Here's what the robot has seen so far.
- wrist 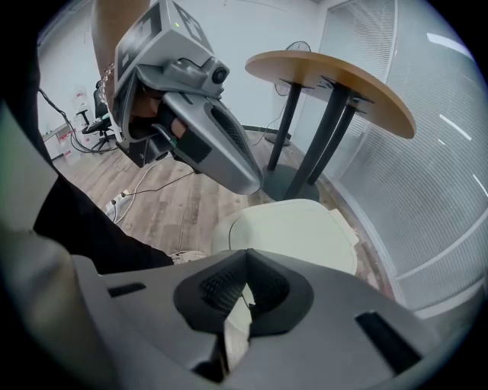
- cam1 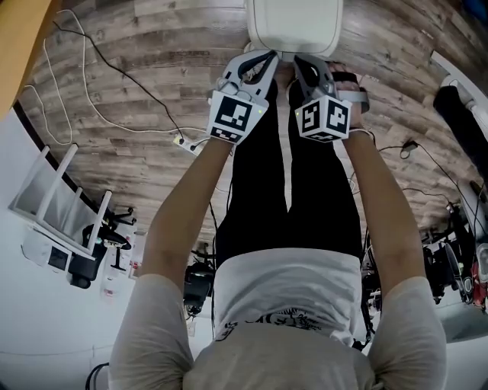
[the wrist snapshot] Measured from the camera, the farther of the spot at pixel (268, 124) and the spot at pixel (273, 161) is the spot at pixel (268, 124).
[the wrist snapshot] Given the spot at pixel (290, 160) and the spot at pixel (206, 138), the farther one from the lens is the spot at pixel (290, 160).
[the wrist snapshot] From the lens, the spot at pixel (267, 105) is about 145cm away.
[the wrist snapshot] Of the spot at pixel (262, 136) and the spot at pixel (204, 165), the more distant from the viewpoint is the spot at pixel (262, 136).
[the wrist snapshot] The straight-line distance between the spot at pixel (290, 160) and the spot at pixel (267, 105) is 98cm.
